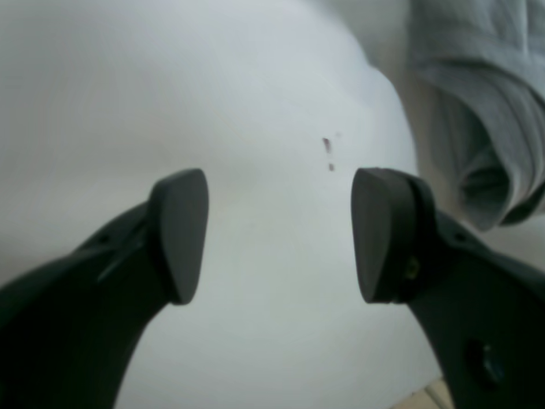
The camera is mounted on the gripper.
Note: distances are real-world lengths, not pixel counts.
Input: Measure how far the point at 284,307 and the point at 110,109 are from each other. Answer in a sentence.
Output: The segment joining the point at 284,307 and the point at 110,109 has a length of 162 mm.
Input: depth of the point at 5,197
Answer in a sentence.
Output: The distance from the camera to the point at 5,197 comes out to 178 mm.
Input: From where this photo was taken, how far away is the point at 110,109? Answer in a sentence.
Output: The point at 110,109 appears at a camera distance of 192 mm.
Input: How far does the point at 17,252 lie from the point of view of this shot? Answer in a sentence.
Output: Relative to the camera, the point at 17,252 sits at a depth of 176 mm.
